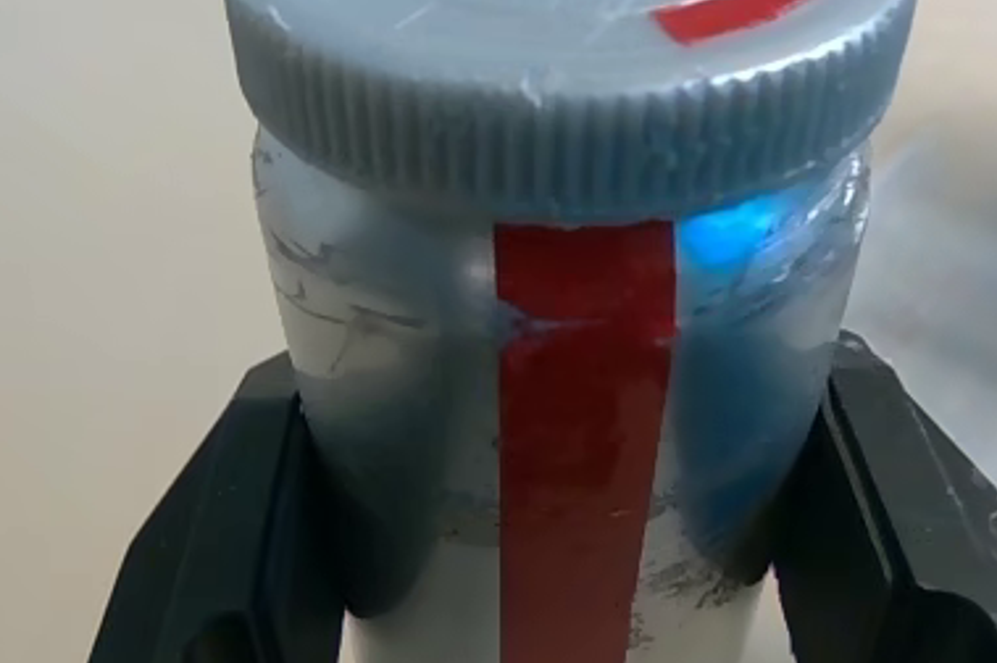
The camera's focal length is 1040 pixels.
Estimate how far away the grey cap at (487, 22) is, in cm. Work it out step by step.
Actual span ≈ 4.4 cm
Opposite edges: (230, 22), (908, 22)
Span in pixels = 908 - 230 = 678 px
Distance from the camera = focal length · actual span / span in pixels = 1040 · 4.4 / 678 = 6.7 cm
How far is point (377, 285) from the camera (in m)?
0.071
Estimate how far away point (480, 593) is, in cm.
8.8
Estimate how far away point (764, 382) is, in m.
0.078
